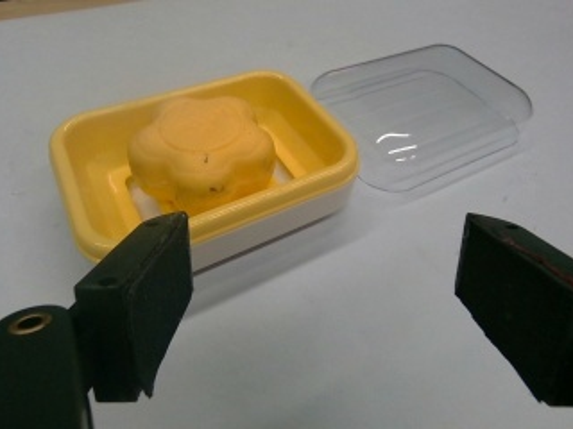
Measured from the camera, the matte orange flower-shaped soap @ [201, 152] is 16 centimetres away.
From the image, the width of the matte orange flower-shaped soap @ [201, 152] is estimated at 6 centimetres.
